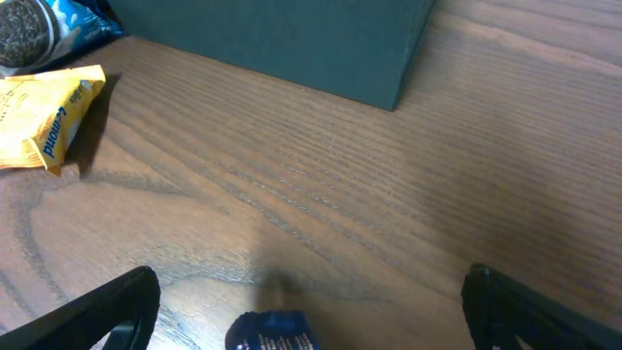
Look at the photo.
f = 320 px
Prompt: what's the forward distance to the small yellow packet located at (x=46, y=98) from the fingertips along the approach axis
Tell me briefly.
Response: About 4.1 inches, forward only.

Prompt: How far across, left or right, is the Oreo packet located at (x=51, y=28) from the jaws? Tell me briefly.
Response: Just about 6.6 inches to the left.

Prompt: how far till the fingertips are even with the small blue packet located at (x=273, y=330)
Tell me briefly.
Response: 0.5 inches.

Prompt: left or right of the gripper, the small yellow packet located at (x=46, y=98)? Tell me briefly.
Response: Easy: left.

Prompt: Which direction, up or down in its own view, must the hand go to point right at the Oreo packet located at (x=51, y=28)? Tell me briefly.
Response: Should be up.

Prompt: Should the end effector go left or right so it's aligned with the small blue packet located at (x=273, y=330)? Tell me briefly.
Response: The answer is left.

Prompt: In the camera on the hand, the small blue packet located at (x=273, y=330) is how much up or down from the gripper center line? Tell me briefly.
Response: 1.3 inches down in the tool frame.

